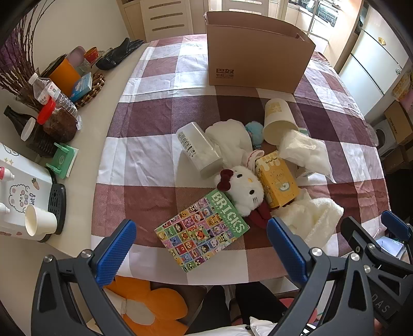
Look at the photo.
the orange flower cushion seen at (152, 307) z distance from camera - 40 centimetres
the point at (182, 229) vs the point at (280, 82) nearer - the point at (182, 229)
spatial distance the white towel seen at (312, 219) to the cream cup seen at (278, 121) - 16 centimetres
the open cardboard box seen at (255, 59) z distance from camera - 24 centimetres
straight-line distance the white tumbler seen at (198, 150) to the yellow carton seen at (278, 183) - 12 centimetres
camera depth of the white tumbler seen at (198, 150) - 22 centimetres
